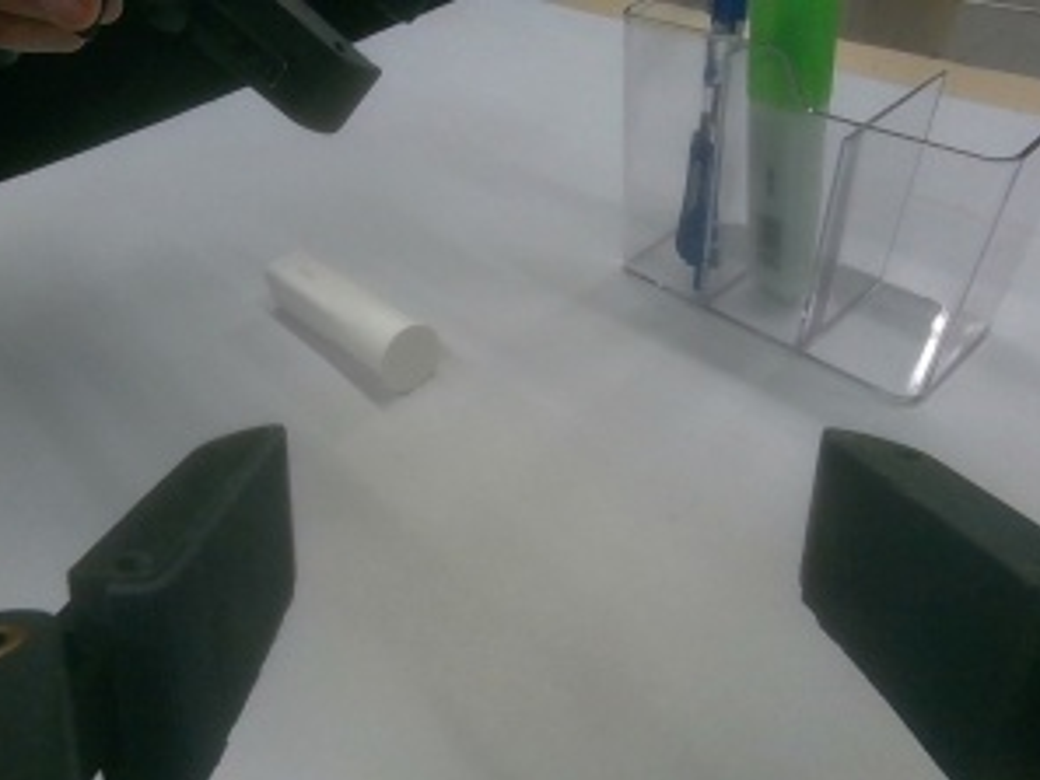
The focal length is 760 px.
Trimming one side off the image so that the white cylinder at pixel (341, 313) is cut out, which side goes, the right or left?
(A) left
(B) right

(A)

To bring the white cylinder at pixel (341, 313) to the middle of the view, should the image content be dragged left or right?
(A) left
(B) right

(B)

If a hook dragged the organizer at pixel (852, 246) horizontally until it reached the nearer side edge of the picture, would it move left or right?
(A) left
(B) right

(B)

